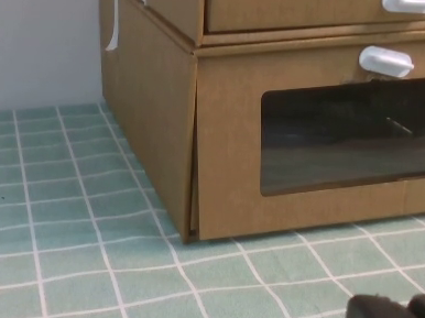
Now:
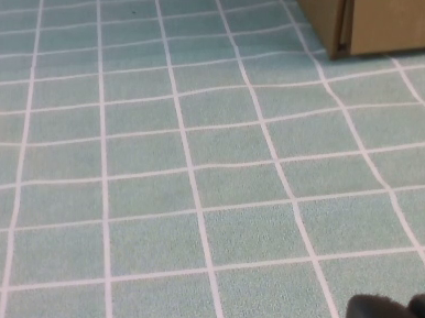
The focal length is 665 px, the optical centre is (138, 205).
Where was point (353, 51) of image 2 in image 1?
[202, 237]
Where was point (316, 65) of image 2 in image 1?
[171, 249]
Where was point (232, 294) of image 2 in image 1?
out of view
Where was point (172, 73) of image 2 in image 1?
[37, 258]
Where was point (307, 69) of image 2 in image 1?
[163, 253]
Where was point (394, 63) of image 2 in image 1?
[239, 247]
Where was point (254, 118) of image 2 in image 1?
[115, 303]
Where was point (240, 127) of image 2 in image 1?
[101, 312]
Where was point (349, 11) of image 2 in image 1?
[195, 203]
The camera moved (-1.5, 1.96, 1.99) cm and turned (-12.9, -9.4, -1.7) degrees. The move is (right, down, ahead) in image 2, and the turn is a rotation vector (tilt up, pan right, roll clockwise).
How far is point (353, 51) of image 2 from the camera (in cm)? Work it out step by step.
Match in image 1: (202, 237)
Lens distortion: small
With the camera's turn undone = (202, 237) rotated by (12.9, 9.4, 1.7) degrees = (318, 88)
Disparity in y = 88 - 51 = 37 px
Pixels from centre = 88 - 205 = -117 px
Depth = (focal length × move down - pixels from centre × move ahead) / disparity = (665 × 1.96 - (-117) × 1.99) / 37 = (1303.4 - (-232.83)) / 37 = 1536.23 / 37 = 41.5 cm
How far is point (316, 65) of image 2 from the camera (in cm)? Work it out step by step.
Match in image 1: (171, 249)
Lens distortion: small
With the camera's turn undone = (171, 249) rotated by (12.9, 9.4, 1.7) degrees = (285, 100)
Disparity in y = 100 - 65 = 35 px
Pixels from centre = 100 - 205 = -105 px
Depth = (focal length × move down - pixels from centre × move ahead) / disparity = (665 × 1.96 - (-105) × 1.99) / 35 = (1303.4 - (-208.95)) / 35 = 1512.35 / 35 = 43.2 cm
